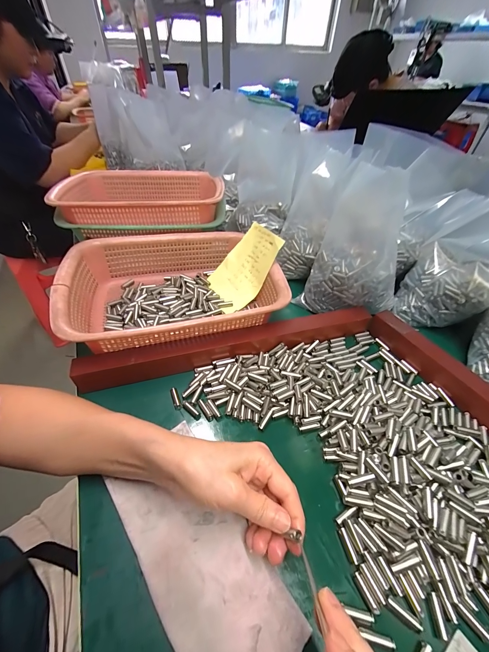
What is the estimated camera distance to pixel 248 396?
313 mm

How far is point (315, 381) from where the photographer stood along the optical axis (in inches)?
12.79

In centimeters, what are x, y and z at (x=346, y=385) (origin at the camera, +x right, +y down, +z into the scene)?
(12.4, 7.2, 32.4)

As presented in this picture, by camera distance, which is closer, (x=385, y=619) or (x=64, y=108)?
(x=385, y=619)

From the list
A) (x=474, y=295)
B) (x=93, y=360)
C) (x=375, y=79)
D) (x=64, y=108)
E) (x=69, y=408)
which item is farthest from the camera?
(x=64, y=108)

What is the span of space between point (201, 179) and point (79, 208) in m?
0.28

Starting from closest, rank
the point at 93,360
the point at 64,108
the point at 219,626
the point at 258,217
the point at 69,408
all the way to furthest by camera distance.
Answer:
the point at 219,626 < the point at 69,408 < the point at 93,360 < the point at 258,217 < the point at 64,108

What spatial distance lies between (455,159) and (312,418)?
0.46 metres

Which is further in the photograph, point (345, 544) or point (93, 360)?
point (93, 360)

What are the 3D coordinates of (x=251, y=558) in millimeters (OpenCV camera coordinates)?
(6, 191, 219)

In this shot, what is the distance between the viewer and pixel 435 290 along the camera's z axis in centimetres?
38.6

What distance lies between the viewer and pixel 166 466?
0.21 meters

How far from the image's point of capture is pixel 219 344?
13.30 inches

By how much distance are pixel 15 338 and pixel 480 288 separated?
184.7 cm

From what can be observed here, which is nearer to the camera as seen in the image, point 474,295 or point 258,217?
point 474,295

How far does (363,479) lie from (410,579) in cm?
7.2

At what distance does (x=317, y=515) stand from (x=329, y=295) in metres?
0.28

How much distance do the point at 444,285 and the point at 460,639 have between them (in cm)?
36.1

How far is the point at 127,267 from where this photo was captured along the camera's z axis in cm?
45.1

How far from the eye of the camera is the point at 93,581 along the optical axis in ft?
0.67

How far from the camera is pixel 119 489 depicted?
0.818 ft

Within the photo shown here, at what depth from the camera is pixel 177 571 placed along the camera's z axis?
21.0 centimetres

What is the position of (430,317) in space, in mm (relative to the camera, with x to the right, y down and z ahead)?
(288, -14, 412)
